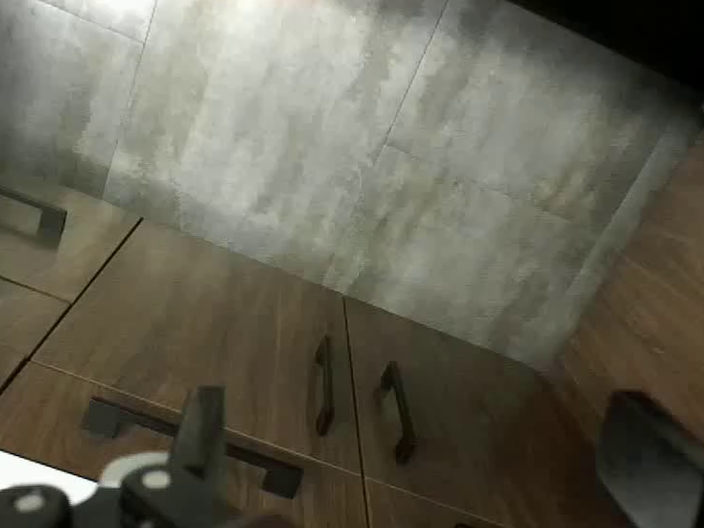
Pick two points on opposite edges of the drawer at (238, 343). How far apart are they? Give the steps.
True size ≈ 38.3 cm
Edge pixels: (88, 290), (351, 383)
Size in pixels = sqrt((351 - 88)^2 + (383 - 290)^2) = 279 px
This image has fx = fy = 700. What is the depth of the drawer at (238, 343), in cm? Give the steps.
Depth = focal length * true size / size in pixels = 700 * 38.3 / 279 = 96.1 cm
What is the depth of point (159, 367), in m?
0.838
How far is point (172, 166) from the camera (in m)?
1.312
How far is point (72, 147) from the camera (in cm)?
130.7
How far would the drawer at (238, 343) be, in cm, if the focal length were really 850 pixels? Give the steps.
Depth = focal length * true size / size in pixels = 850 * 38.3 / 279 = 116.7 cm
